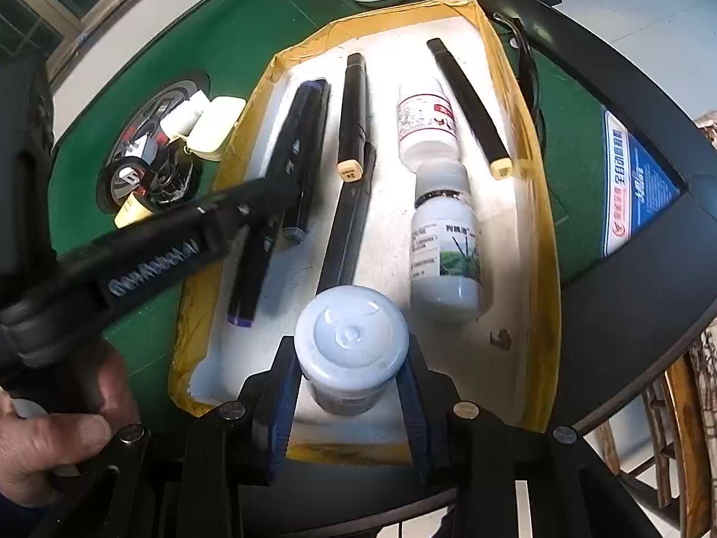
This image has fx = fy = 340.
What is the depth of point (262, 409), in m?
0.08
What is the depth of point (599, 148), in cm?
16.1
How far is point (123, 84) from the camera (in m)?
0.54
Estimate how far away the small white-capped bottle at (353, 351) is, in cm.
10.4
